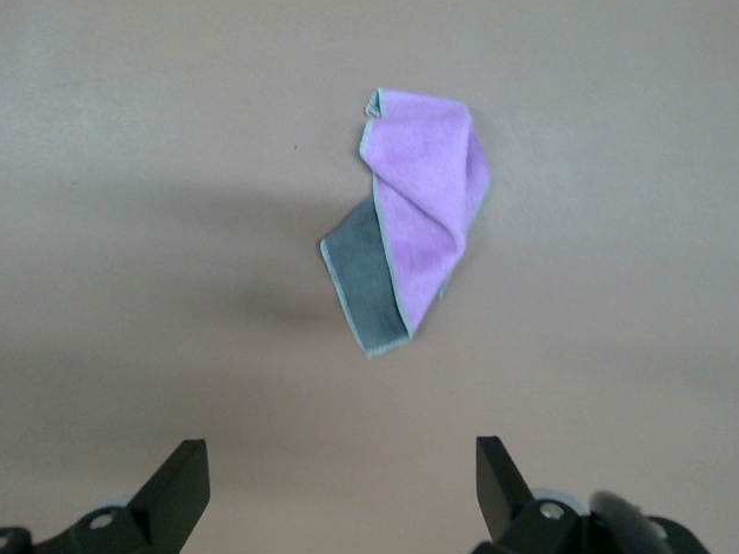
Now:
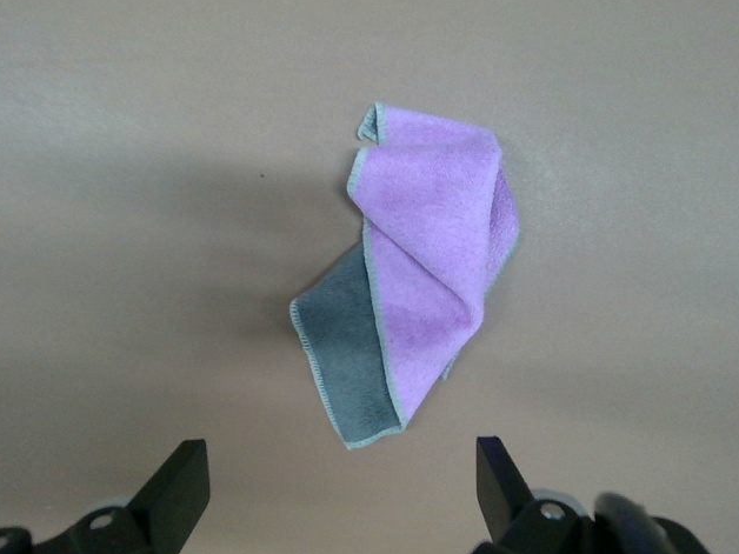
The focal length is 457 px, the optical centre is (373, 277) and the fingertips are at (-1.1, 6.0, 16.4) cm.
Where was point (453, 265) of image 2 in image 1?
[439, 203]
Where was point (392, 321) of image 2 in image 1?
[398, 252]
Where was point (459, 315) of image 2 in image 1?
[447, 243]
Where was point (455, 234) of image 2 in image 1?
[440, 179]
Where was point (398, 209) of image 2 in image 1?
[397, 164]
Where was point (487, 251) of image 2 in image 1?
[465, 192]
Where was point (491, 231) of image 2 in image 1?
[467, 177]
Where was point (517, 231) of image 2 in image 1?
[488, 178]
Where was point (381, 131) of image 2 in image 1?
[383, 108]
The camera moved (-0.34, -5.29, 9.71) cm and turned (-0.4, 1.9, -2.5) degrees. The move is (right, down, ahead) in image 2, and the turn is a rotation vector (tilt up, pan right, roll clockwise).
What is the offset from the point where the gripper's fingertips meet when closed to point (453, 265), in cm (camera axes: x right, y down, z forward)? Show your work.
Match in image 1: (439, 203)
Lens distortion: small
With the camera's turn undone = (439, 203) rotated by (0.4, -1.9, 2.5) degrees = (427, 203)
Parallax in y = 203 − 265 = -62 px
Pixels from centre = 203 − 277 = -74 px
Depth = (focal length × move down − pixels from centre × move ahead) ÷ parallax = (457 × (-5.29) − (-74) × 9.71) ÷ (-62) = (-2417.53 − (-718.54)) ÷ (-62) = -1698.99 ÷ (-62) = 27.4 cm
Right of the camera = (x − centre x) × depth ÷ focal length = (453 − 373) × 27.4 ÷ 457 = 4.8 cm
Down from the camera = (y − centre y) × depth ÷ focal length = (265 − 277) × 27.4 ÷ 457 = -0.7 cm
Offset = (right, down, depth) − fingertips = (4.8, -0.7, 27.4) − (-1.1, 6.0, 16.4) = (5.9, -6.7, 11.0) cm
Between the fingers? no
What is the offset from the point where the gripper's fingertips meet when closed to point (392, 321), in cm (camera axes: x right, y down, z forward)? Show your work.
Match in image 1: (398, 252)
Lens distortion: small
With the camera's turn undone = (398, 252) rotated by (0.4, -1.9, 2.5) degrees = (384, 250)
Parallax in y = 250 − 321 = -71 px
Pixels from centre = 250 − 277 = -27 px
Depth = (focal length × move down − pixels from centre × move ahead) ÷ parallax = (457 × (-5.29) − (-27) × 9.71) ÷ (-71) = (-2417.53 − (-262.17)) ÷ (-71) = -2155.36 ÷ (-71) = 30.4 cm
Right of the camera = (x − centre x) × depth ÷ focal length = (392 − 373) × 30.4 ÷ 457 = 1.3 cm
Down from the camera = (y − centre y) × depth ÷ focal length = (321 − 277) × 30.4 ÷ 457 = 2.9 cm
Offset = (right, down, depth) − fingertips = (1.3, 2.9, 30.4) − (-1.1, 6.0, 16.4) = (2.4, -3.1, 14.0) cm
Between the fingers? no
